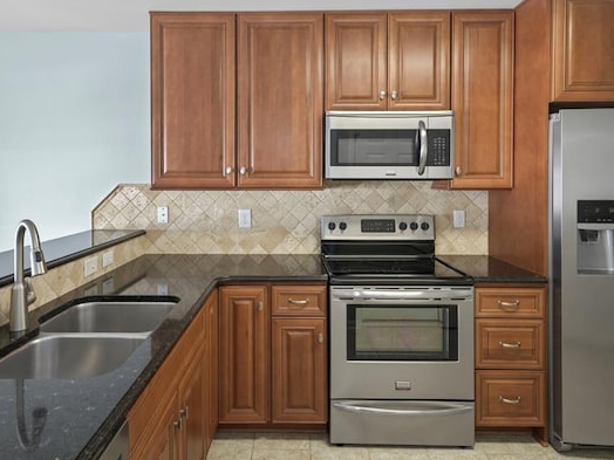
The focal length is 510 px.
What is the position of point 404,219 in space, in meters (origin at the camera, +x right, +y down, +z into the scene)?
(0.61, -0.07, 3.23)

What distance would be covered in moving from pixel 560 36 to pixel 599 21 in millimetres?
192

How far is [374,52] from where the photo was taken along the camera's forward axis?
2.87 meters

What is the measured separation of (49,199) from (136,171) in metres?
0.61

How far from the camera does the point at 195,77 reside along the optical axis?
9.34 ft

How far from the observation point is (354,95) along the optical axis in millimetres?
2880

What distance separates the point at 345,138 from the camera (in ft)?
9.27

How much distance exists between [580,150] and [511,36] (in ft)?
2.73

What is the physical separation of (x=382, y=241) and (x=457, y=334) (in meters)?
0.82

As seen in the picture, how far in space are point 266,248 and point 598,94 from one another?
2018mm

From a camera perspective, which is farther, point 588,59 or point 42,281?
point 588,59

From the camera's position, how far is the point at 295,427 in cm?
278

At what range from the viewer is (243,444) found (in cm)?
266

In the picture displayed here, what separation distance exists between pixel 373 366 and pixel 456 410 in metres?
0.47

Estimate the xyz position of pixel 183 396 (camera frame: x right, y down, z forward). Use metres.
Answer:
(-0.44, 0.59, 1.79)

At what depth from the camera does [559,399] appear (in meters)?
2.55

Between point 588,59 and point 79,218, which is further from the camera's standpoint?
point 79,218

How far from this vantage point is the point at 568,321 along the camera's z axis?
2.50 m

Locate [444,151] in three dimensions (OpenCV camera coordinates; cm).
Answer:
(76, -44, 284)

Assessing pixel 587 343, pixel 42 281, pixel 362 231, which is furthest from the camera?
pixel 362 231

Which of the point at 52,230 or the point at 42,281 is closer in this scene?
the point at 42,281

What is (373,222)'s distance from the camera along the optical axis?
10.5 feet

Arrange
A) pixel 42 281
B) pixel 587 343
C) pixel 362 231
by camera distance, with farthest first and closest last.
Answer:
pixel 362 231, pixel 587 343, pixel 42 281
